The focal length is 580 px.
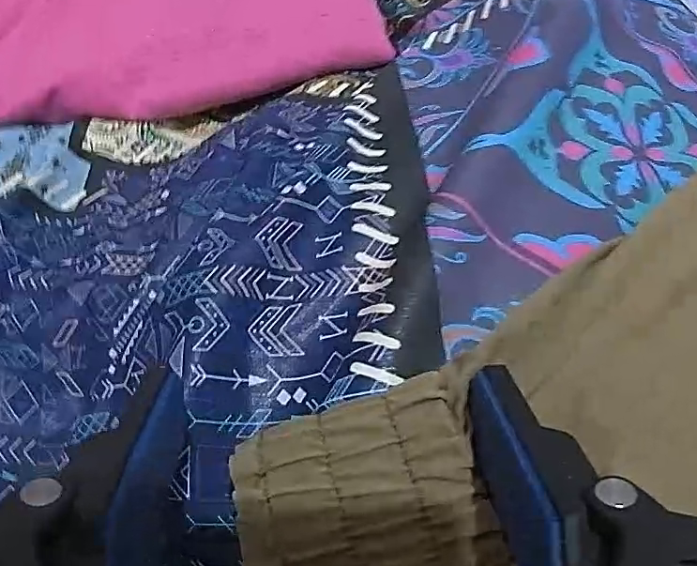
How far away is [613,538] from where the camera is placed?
0.070 meters

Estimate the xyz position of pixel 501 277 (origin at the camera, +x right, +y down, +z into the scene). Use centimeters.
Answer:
(4.3, -0.1, 15.8)

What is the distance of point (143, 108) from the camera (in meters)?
0.261

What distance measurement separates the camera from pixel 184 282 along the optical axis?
17.0 centimetres

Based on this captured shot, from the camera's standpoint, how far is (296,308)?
0.527 feet

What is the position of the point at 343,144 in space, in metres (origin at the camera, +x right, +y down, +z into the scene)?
(-0.001, -0.049, 0.198)

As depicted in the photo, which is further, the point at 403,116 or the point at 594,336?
the point at 403,116

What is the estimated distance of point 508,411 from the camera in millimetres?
100

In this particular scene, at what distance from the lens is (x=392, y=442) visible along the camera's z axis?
112mm

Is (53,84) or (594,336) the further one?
(53,84)

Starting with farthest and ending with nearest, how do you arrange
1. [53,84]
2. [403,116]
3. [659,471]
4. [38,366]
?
1. [53,84]
2. [403,116]
3. [38,366]
4. [659,471]

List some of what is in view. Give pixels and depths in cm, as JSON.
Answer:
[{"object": "ribbed waistband", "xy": [365, 529], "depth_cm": 10.3}, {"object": "patchwork bedspread", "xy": [150, 286], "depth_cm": 17.9}]

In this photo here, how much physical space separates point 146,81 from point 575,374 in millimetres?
238

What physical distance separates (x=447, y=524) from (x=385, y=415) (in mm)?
26

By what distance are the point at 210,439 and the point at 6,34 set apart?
0.269 metres

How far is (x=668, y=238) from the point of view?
0.472ft

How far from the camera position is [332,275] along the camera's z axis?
166 mm

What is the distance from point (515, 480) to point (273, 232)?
112 millimetres
